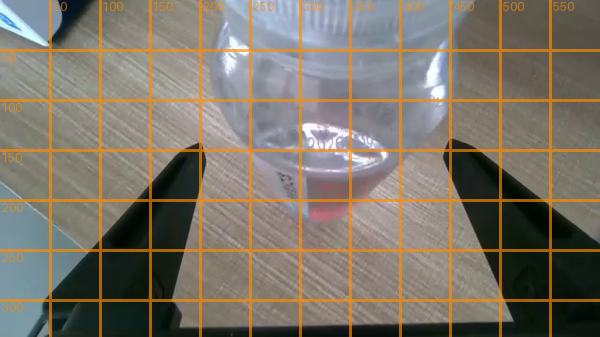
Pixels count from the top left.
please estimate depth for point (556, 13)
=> Around 23.9 cm
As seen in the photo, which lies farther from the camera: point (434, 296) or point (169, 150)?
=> Point (169, 150)
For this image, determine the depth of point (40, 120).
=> Around 23.4 cm
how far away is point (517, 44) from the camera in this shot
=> Around 23.3 cm
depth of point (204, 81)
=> Around 23.7 cm
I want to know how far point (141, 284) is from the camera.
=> Around 6.9 cm
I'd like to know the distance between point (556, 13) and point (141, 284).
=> Around 32.9 cm
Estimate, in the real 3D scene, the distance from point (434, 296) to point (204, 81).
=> Around 22.0 cm
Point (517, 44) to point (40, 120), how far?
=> Around 37.4 cm
